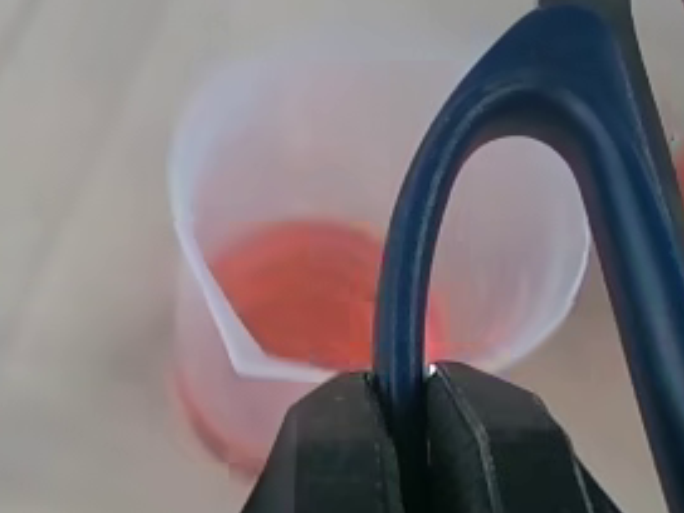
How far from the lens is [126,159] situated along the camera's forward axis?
0.889 ft

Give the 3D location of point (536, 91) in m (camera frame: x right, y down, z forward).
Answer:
(0.020, -0.017, 0.107)

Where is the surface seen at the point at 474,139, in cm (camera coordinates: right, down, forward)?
(1.4, -1.2, 10.6)

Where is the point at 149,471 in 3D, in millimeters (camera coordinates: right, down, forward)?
(-45, 51, 231)

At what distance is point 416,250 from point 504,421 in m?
0.023

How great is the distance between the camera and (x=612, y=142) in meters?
0.105

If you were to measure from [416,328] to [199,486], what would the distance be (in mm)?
152

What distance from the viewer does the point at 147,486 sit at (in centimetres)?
22.9

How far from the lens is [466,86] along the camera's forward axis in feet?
0.350

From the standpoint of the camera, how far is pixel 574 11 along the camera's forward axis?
11.2cm

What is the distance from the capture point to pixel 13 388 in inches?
9.23

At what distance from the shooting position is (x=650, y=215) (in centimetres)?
10.1

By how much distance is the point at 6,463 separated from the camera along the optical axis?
0.225 metres

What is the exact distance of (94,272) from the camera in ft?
0.830

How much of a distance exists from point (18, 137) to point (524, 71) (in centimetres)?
19.2

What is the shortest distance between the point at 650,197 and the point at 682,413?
0.023 meters
